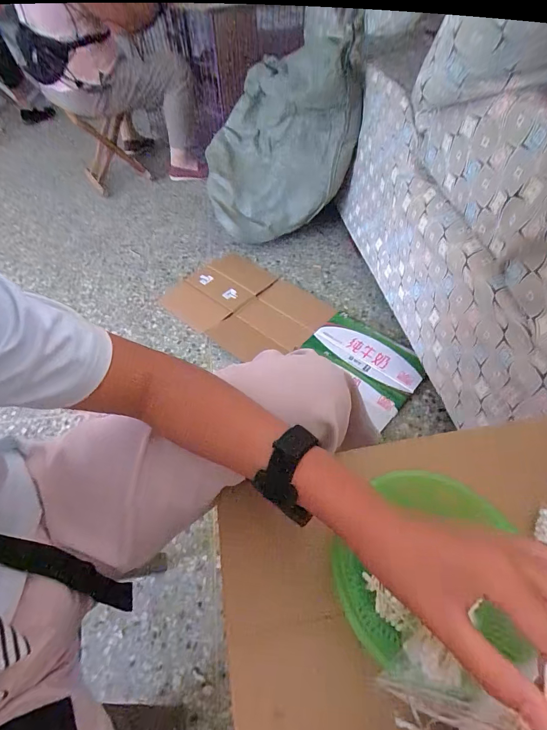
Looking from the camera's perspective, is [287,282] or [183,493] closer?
[183,493]

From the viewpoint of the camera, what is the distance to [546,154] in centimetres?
49.4

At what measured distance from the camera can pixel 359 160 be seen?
1.168 meters

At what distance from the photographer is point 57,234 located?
1.516 m

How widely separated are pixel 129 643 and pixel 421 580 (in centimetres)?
68.5

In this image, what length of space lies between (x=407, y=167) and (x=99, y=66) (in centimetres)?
128.4

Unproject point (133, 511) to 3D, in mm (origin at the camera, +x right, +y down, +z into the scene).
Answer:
(-151, 157, 377)

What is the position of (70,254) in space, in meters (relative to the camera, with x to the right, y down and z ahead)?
(-0.858, -0.467, 1.485)

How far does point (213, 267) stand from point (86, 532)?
1.140 meters

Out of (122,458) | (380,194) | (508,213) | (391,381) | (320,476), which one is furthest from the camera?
(380,194)

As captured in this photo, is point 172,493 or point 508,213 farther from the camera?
point 508,213

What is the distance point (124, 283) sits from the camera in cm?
131.9

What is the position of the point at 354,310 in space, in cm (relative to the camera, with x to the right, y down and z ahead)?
(28.2, -19.0, 122.6)

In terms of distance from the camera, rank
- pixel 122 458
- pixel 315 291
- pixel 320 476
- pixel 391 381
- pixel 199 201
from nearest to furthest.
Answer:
pixel 320 476 → pixel 122 458 → pixel 391 381 → pixel 315 291 → pixel 199 201

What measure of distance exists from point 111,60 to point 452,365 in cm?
165.5

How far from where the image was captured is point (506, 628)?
0.622 feet

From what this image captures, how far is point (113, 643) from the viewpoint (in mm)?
654

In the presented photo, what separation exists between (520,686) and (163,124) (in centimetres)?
227.0

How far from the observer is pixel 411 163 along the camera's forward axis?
874 millimetres

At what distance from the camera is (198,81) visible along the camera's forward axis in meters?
1.573

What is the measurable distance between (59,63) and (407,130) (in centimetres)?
131.3

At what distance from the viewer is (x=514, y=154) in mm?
550

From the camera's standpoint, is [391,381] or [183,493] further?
[391,381]
